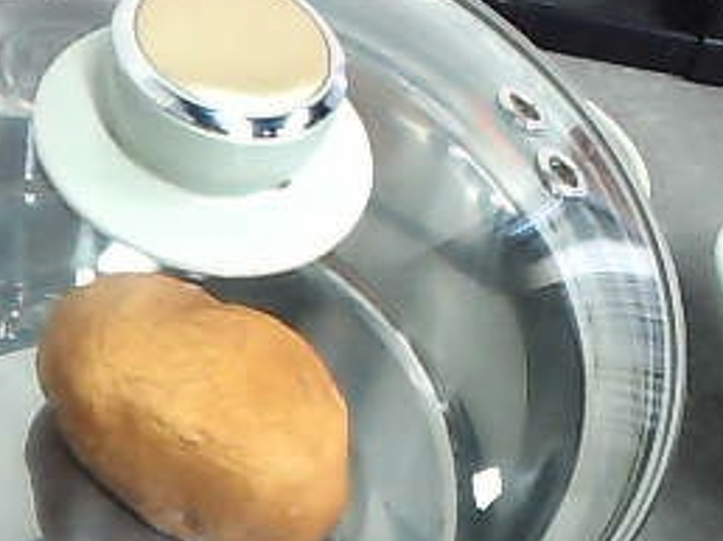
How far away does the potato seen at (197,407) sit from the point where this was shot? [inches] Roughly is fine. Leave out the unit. 12
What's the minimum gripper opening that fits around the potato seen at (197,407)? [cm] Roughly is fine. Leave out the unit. 6
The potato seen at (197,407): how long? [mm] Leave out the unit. 89
